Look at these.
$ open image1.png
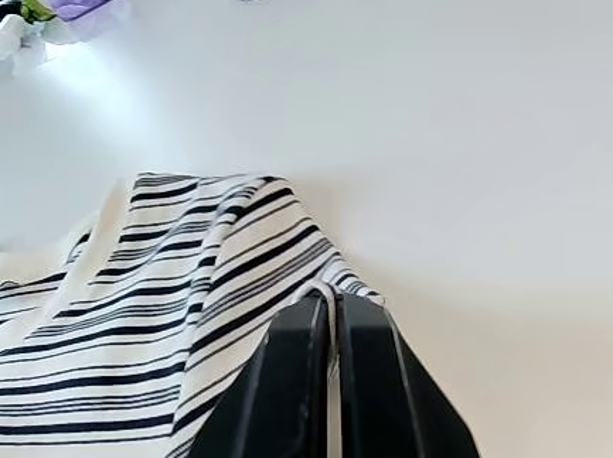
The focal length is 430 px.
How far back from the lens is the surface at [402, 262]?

Roughly 14.8 centimeters

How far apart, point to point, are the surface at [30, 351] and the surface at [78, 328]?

Roughly 3.0 centimeters

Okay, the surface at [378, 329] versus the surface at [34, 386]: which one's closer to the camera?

The surface at [378, 329]

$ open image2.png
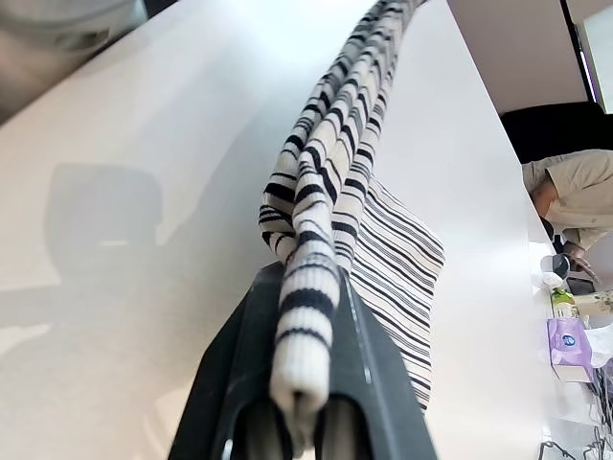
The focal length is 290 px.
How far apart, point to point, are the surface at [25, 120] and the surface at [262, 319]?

Roughly 15.4 centimeters

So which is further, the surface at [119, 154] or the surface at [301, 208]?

The surface at [119, 154]

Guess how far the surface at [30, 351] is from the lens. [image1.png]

Roughly 20.1 centimeters

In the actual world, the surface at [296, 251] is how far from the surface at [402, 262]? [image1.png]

Roughly 3.8 centimeters

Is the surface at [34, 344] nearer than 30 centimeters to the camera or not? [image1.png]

Yes

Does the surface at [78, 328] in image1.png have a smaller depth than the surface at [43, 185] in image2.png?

No

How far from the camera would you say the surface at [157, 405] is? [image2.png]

Roughly 13.7 centimeters

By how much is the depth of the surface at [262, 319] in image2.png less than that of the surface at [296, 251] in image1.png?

8.6 centimeters

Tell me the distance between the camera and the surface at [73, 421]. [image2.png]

Roughly 11.8 centimeters

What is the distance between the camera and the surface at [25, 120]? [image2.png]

Roughly 13.1 centimeters

